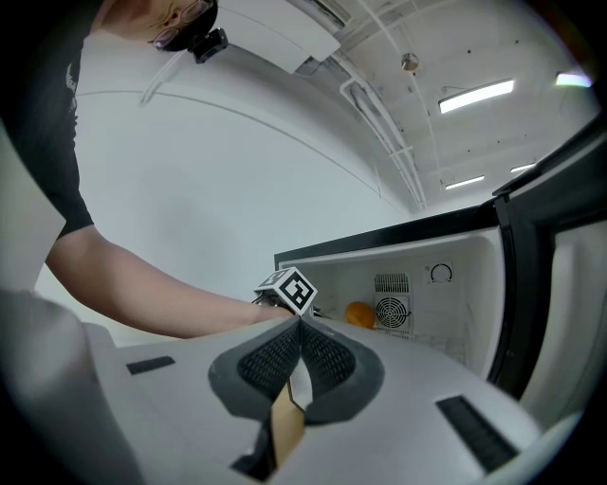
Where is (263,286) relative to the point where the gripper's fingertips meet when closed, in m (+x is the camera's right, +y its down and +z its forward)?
(-0.063, 0.023, 0.126)

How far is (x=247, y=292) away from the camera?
544mm

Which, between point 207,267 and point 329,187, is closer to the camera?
point 207,267

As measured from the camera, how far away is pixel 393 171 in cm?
280.1

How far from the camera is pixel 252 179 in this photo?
0.643 m

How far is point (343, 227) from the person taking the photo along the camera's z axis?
43.57 inches

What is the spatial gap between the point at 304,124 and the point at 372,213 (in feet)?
3.899

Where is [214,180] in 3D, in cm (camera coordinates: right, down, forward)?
(-37.8, -26.1, 52.0)

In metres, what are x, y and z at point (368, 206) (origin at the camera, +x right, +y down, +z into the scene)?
(0.742, -0.409, 1.554)

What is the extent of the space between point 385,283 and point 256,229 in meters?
0.537

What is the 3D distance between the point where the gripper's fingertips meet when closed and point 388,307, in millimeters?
330

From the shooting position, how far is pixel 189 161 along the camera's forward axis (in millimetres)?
448

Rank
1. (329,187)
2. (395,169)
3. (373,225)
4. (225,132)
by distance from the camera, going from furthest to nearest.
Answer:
(395,169), (373,225), (329,187), (225,132)

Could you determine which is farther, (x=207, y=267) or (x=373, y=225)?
(x=373, y=225)

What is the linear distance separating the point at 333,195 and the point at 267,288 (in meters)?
1.015

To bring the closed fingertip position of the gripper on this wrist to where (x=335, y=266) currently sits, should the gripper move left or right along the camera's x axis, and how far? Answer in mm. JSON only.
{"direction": "right", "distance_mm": 109}

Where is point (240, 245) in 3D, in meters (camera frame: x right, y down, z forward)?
(-0.264, 0.015, 0.561)

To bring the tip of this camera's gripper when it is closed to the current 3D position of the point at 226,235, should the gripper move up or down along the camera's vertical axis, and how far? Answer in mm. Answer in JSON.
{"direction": "up", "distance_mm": 80}

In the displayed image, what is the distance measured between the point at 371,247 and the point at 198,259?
54.5 centimetres

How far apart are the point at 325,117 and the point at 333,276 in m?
1.756

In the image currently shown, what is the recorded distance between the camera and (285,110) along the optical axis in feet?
2.929

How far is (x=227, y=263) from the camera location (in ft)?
1.683

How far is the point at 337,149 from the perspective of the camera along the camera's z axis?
1301 mm

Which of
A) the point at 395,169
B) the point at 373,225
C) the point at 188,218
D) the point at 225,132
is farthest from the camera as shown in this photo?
the point at 395,169

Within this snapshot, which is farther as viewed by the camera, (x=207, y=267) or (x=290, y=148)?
(x=290, y=148)

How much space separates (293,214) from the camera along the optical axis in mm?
779

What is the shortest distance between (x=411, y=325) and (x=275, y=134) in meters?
1.126
